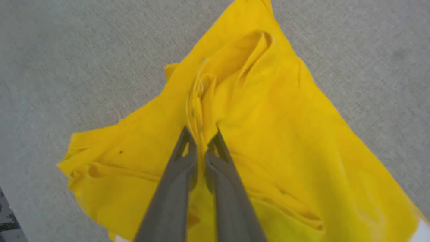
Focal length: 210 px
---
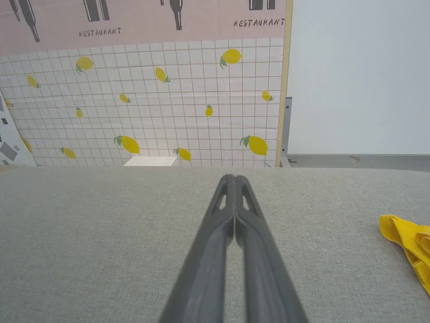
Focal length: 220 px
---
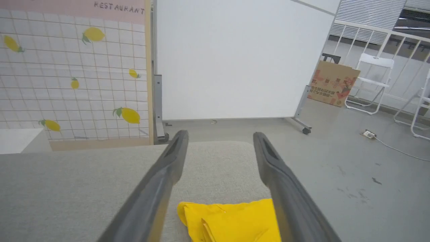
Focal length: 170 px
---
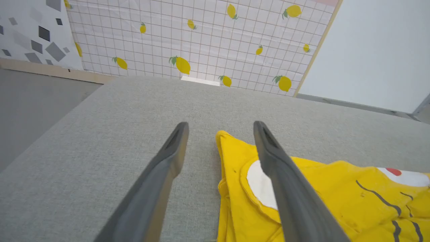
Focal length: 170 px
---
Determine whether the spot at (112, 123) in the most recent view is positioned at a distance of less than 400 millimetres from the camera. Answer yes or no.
yes
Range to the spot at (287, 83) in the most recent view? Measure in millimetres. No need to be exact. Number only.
955
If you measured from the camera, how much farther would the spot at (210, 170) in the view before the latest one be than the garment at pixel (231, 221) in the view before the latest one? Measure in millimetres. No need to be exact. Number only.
123
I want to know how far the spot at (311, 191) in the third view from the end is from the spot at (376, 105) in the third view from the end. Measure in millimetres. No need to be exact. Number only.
883
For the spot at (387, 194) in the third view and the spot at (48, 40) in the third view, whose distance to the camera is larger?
spot at (387, 194) in the third view
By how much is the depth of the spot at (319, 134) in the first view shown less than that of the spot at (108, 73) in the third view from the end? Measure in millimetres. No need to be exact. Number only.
789
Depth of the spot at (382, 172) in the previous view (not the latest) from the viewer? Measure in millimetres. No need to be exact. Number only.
1016
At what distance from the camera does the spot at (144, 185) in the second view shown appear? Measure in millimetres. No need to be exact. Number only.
427
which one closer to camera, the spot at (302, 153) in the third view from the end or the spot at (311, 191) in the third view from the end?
spot at (311, 191) in the third view from the end
